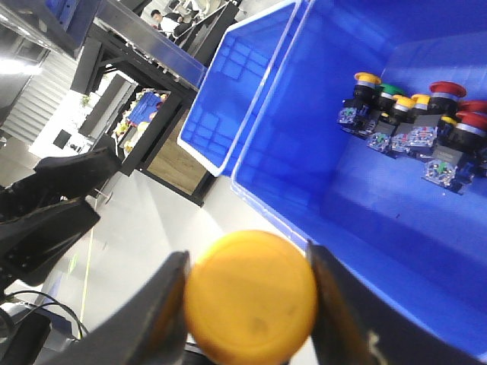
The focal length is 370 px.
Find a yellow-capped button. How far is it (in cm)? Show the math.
Location: (251, 304)
Endpoints: (185, 297), (316, 297)
Size in the image = 316 − 185 = 131 px
Actual size ≈ 3.6 cm
Depth = focal length × actual size / size in the image = 370 × 3.6 / 131 = 10.2 cm
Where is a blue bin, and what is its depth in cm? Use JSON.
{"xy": [409, 236], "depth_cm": 44.7}
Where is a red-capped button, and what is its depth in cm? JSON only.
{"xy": [440, 87], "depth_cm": 41.4}
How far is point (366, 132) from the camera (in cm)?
53.7
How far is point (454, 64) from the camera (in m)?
0.48
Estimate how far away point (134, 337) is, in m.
0.07
